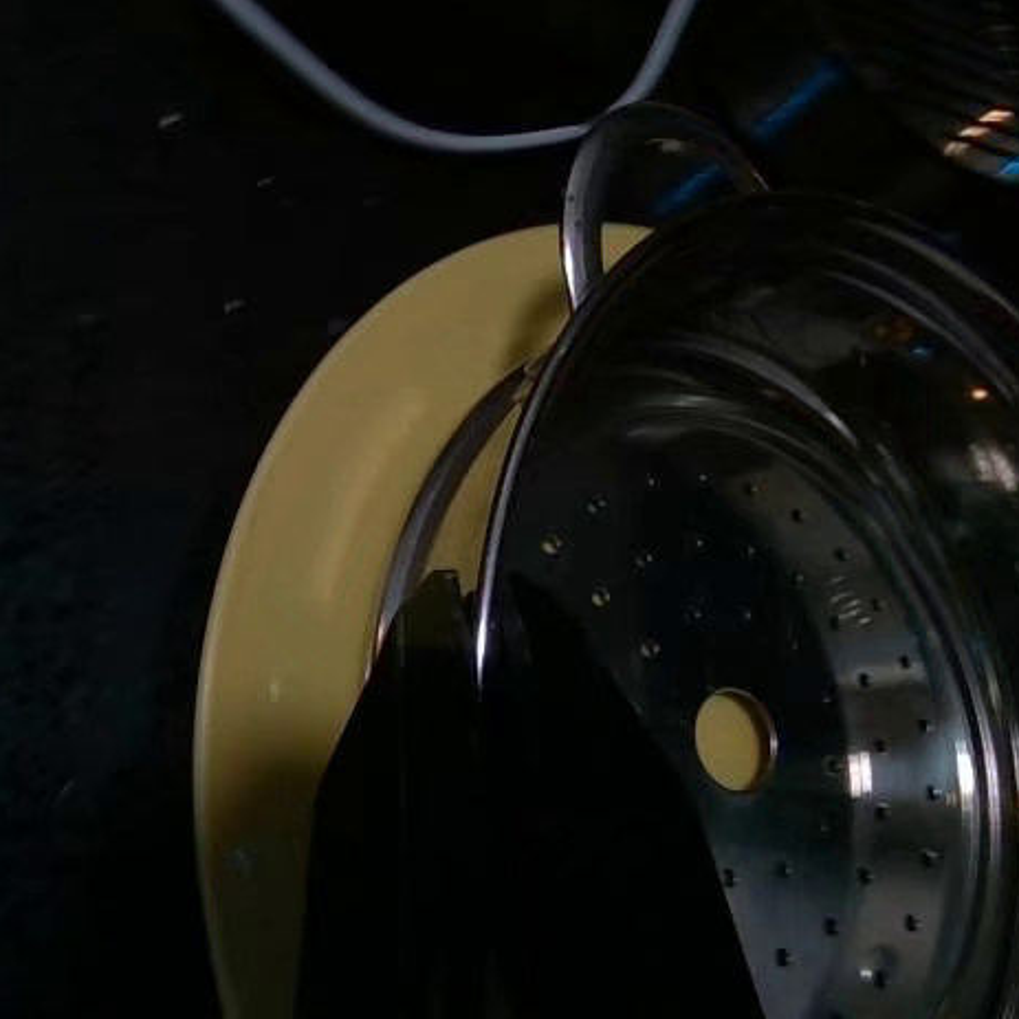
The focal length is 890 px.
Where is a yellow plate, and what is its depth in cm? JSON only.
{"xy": [351, 452], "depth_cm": 14.6}
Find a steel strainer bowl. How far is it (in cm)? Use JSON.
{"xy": [802, 469], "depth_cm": 19.2}
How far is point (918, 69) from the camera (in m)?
0.247
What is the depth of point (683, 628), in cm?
17.4
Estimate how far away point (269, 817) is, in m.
0.124
